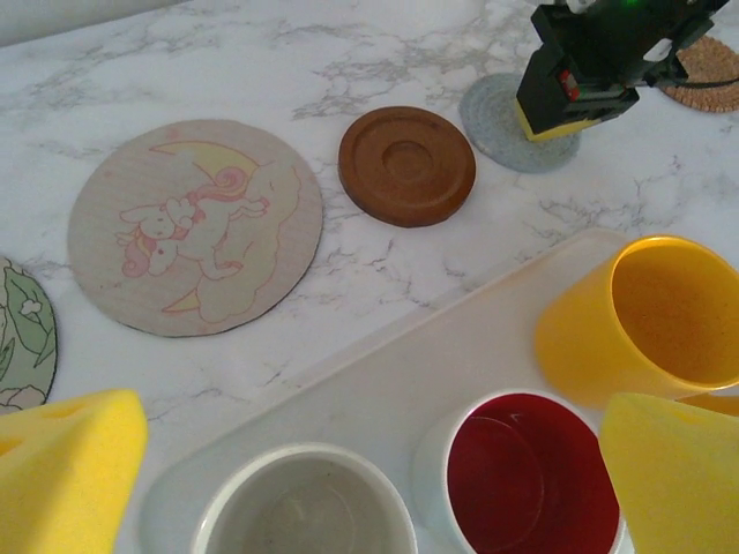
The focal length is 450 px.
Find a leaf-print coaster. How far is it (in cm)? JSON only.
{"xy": [21, 341], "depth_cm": 28.1}
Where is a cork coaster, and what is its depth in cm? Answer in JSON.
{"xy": [708, 75], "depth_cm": 43.9}
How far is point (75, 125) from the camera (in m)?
0.352
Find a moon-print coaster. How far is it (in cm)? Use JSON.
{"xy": [191, 226], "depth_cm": 32.4}
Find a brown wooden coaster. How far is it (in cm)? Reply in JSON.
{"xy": [407, 164], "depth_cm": 35.8}
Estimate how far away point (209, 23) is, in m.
0.410
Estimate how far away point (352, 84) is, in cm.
39.5
